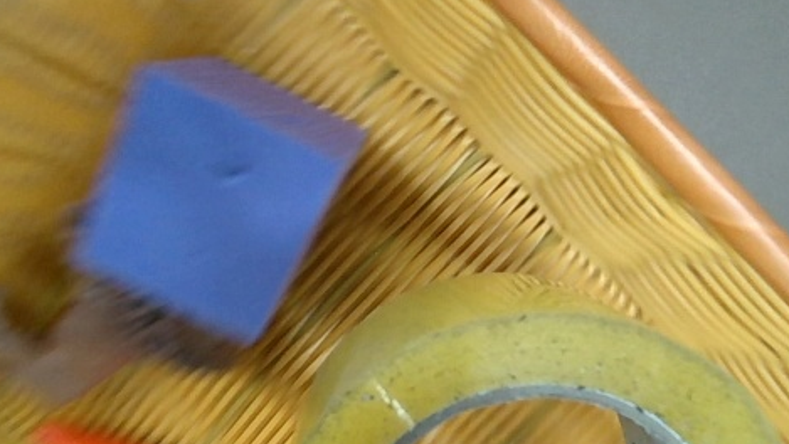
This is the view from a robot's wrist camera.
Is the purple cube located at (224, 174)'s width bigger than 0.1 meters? no
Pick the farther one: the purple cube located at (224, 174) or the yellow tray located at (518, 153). the yellow tray
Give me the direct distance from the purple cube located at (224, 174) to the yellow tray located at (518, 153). roughly 10 centimeters
